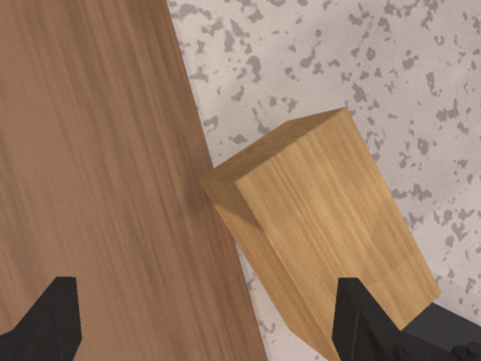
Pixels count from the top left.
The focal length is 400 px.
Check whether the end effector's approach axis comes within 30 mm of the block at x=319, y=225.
No.
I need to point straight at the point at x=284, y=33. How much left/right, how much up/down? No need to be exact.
Right 37 mm / up 87 mm.
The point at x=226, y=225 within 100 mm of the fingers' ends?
Yes.
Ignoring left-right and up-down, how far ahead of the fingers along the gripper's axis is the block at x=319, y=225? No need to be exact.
Approx. 21 mm.
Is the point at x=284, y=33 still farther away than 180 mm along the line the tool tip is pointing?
No.
